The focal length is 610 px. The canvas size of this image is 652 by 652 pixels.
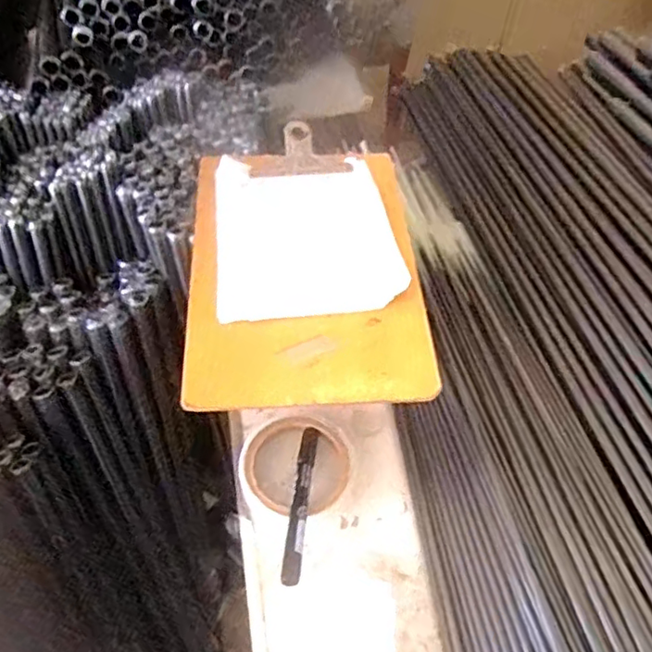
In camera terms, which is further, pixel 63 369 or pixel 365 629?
pixel 63 369

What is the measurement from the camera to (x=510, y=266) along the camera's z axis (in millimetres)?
662

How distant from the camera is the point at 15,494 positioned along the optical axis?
594mm

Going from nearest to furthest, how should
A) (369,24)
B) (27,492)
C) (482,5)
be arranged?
(27,492) → (369,24) → (482,5)

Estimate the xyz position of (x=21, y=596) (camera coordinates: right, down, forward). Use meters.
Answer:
(-0.291, 0.259, 0.583)

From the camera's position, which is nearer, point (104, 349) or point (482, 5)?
point (104, 349)

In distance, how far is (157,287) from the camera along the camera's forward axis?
2.348ft

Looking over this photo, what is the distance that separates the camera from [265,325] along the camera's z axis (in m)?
0.495

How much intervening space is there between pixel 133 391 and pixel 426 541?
0.408 metres

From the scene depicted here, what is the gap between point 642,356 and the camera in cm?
57.2

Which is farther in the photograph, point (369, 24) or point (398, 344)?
point (369, 24)

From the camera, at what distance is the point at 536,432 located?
52.6cm

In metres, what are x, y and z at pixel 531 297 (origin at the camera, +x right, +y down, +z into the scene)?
(0.214, -0.029, 0.635)

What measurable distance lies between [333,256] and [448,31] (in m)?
1.689

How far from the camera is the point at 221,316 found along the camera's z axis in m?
0.492

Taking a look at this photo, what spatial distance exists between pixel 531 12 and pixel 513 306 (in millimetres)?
1648

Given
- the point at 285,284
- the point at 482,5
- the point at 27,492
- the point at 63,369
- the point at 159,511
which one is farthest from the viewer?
the point at 482,5

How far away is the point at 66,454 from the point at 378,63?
73.8 centimetres

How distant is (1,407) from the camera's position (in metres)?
0.651

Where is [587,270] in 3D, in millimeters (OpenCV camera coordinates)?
(274, -58, 639)

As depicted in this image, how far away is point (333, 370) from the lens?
0.465m

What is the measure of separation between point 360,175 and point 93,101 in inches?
16.07

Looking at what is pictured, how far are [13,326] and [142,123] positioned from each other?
0.300 meters
